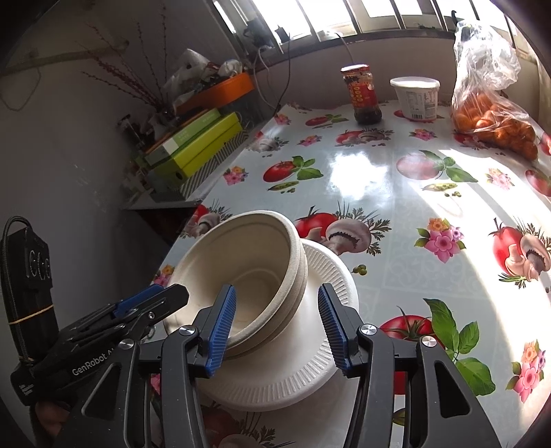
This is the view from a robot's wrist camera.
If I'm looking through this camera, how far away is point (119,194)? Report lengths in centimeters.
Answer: About 84.3 cm
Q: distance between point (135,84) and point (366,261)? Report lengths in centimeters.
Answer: About 106.1 cm
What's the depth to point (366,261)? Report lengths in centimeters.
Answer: About 19.6 cm
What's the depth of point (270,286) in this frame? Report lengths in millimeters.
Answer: About 188 mm
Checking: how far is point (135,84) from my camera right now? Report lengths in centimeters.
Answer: About 59.9 cm
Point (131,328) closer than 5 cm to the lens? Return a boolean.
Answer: False
